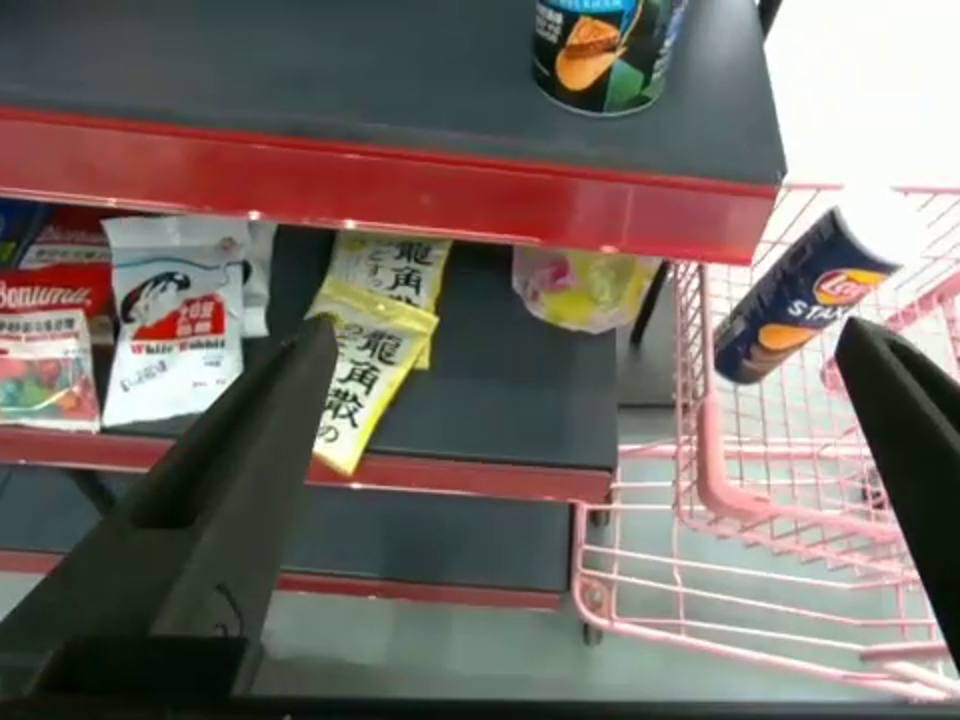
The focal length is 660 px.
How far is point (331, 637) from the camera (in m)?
1.035
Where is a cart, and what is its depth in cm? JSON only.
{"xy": [717, 559], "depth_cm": 115.2}
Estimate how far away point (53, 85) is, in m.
0.281
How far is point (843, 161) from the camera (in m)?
1.755
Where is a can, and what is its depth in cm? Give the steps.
Location: (605, 39)
Edges: (533, 58), (669, 58)
Apparent size = 669 - 533 = 136 px
Physical size ≈ 5.9 cm
Distance from the camera = focal length * physical size / apparent size = 660 * 5.9 / 136 = 28.6 cm
